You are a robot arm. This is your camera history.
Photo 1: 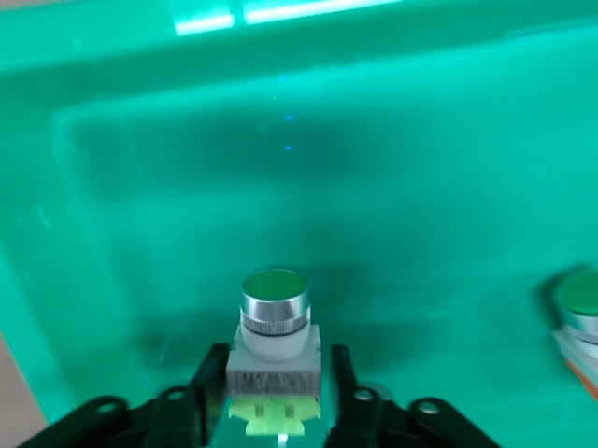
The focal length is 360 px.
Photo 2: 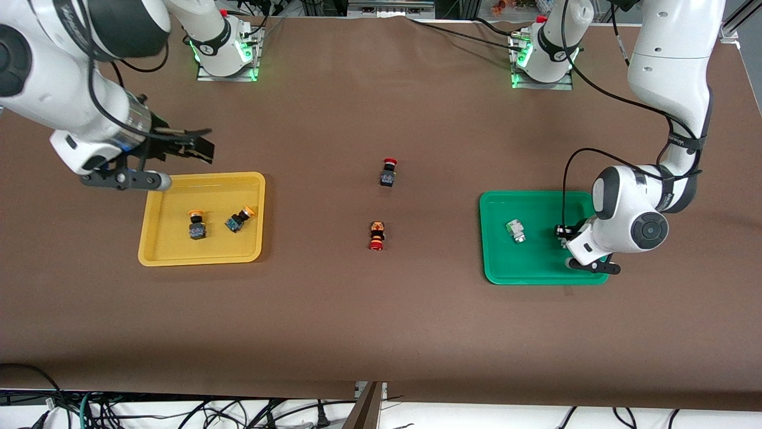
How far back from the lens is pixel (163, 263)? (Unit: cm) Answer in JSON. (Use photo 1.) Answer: {"answer_cm": 15.1}
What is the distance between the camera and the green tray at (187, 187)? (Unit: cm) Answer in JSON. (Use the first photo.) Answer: {"answer_cm": 14.0}
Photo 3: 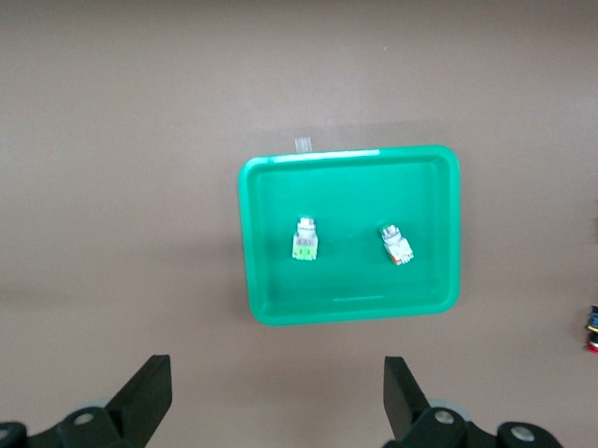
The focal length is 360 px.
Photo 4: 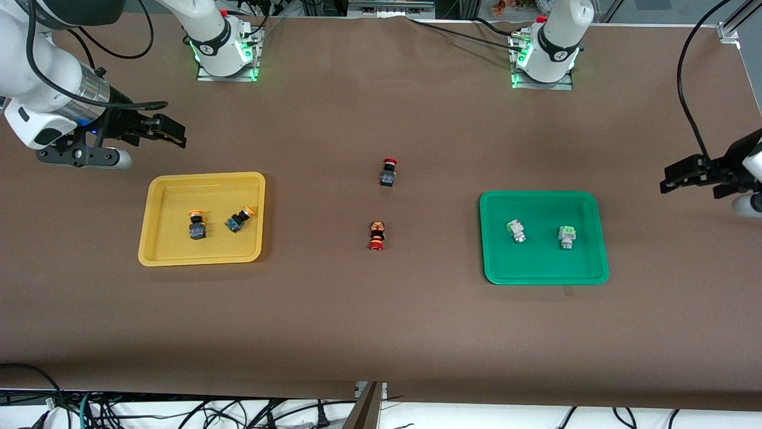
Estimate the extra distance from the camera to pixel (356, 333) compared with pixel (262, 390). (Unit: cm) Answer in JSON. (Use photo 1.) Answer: {"answer_cm": 2.8}
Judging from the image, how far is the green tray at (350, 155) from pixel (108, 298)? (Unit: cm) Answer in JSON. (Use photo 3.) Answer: {"answer_cm": 44.8}
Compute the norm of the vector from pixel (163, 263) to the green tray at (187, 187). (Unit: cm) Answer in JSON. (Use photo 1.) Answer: {"answer_cm": 3.5}
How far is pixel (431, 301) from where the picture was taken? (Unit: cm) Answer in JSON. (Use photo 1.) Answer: {"answer_cm": 16.0}
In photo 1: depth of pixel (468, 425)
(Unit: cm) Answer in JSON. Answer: {"answer_cm": 10.0}
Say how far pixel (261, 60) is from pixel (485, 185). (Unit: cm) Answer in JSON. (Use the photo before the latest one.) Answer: {"answer_cm": 39.8}
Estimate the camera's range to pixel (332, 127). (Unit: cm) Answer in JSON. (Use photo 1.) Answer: {"answer_cm": 13.4}
